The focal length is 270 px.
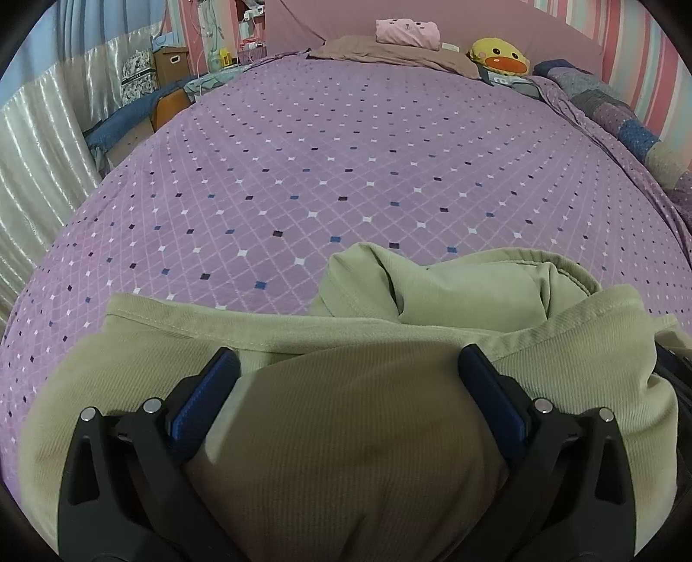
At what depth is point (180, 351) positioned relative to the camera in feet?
0.377

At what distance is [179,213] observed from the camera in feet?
0.810

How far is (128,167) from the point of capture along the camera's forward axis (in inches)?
13.72

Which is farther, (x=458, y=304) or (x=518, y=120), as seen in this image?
(x=518, y=120)

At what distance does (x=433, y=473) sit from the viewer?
0.067 m

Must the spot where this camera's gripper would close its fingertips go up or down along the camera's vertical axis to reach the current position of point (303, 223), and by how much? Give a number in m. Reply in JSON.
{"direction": "up", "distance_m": 0.081}

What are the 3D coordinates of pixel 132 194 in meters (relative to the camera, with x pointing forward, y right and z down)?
(0.286, -0.315, -0.121)

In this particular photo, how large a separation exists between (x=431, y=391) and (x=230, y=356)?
8.4cm

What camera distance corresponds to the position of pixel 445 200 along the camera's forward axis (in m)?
0.248

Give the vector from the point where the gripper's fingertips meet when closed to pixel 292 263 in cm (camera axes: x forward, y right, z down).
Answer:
(7.3, -4.2, -4.5)

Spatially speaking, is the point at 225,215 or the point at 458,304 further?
the point at 225,215

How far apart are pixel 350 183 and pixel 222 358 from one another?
8.54 inches

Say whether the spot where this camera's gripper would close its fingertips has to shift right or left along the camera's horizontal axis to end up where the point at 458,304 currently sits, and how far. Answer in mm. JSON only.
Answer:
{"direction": "right", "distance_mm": 62}

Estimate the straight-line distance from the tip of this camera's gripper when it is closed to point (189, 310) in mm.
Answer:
91

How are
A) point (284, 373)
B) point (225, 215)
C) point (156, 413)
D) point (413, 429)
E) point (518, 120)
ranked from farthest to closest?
point (518, 120) → point (225, 215) → point (284, 373) → point (413, 429) → point (156, 413)

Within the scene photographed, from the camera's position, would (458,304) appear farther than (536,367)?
Yes

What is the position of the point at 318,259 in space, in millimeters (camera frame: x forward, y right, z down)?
(206, -22, -13)

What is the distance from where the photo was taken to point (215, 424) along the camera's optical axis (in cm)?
8.1

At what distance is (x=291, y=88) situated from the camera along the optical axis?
0.495 meters

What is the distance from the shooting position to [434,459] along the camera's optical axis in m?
0.071

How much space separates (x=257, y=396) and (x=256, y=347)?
2.8cm

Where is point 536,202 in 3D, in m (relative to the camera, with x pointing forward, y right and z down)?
(0.256, 0.231, -0.090)

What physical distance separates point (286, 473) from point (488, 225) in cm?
25.0

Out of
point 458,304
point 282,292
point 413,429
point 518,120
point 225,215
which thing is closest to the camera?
point 413,429

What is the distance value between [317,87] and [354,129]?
0.268 m

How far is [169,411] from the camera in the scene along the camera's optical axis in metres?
0.063

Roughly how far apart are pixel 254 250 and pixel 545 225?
30.0 cm
